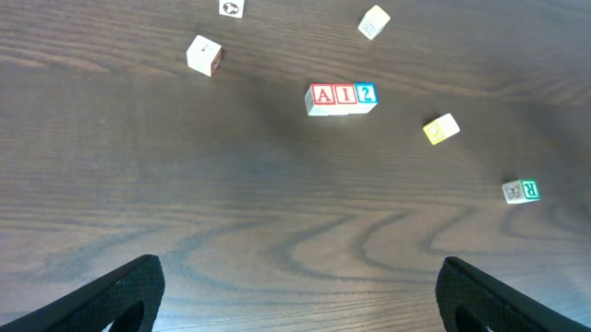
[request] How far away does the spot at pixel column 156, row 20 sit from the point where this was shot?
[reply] 37.8 cm
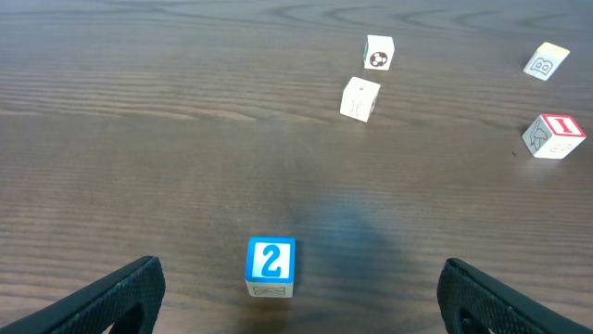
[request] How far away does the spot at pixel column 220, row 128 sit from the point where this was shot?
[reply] 30.2 cm
